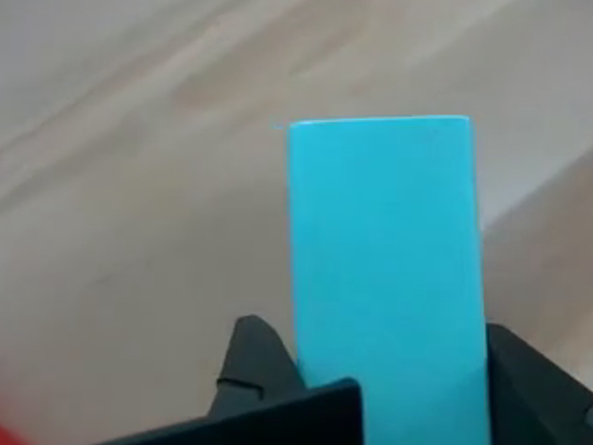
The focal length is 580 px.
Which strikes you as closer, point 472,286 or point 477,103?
point 472,286

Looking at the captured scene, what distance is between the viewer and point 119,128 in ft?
0.46

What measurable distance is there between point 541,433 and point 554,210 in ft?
0.29

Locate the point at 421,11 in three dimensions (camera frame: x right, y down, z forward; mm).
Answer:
(32, -53, 145)

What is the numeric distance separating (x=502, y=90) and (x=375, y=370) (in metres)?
0.09

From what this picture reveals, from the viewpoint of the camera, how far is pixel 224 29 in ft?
0.47

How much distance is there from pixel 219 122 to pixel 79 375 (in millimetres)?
63

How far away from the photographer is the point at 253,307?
0.13 metres

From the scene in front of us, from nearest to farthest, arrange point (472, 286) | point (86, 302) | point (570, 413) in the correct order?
point (570, 413) < point (472, 286) < point (86, 302)

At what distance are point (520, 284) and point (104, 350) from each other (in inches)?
3.81

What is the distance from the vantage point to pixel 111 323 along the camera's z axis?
13.3 cm

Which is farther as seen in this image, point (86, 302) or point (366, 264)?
point (86, 302)

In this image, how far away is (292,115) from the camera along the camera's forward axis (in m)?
0.14

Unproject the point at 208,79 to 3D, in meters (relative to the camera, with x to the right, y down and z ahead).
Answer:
(-0.019, -0.032, 0.141)

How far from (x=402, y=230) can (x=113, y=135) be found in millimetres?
77

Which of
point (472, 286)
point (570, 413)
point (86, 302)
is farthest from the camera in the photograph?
point (86, 302)

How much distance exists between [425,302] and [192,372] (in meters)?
0.07

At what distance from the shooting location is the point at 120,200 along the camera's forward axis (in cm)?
13.7

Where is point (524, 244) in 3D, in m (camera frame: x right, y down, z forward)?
(0.057, 0.005, 0.138)

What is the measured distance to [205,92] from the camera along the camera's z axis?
0.461 feet

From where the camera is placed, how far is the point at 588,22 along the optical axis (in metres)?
0.15

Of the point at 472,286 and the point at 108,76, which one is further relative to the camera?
the point at 108,76

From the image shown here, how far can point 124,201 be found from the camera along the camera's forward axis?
13.7 cm
